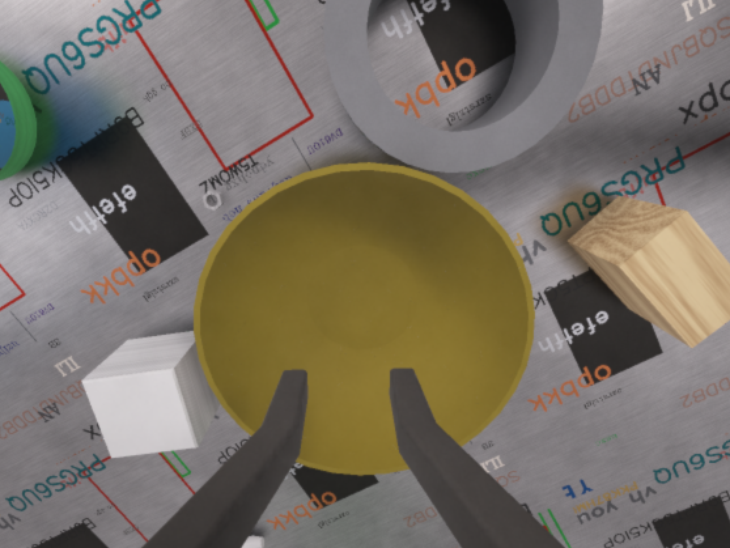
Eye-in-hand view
Less than 400 mm from the camera: is that where the block at pixel (663, 267) is?
a) Yes b) No
-> a
am i right that the cube at pixel (152, 396) is further from camera than the bowl at pixel (364, 309)
a) Yes b) No
-> b
is the nut at pixel (208, 203) closer than 100 mm to the camera
a) No b) Yes
-> a
What is the depth value of the spot at (497, 301)?
a) 68 mm b) 221 mm c) 149 mm d) 100 mm
-> b
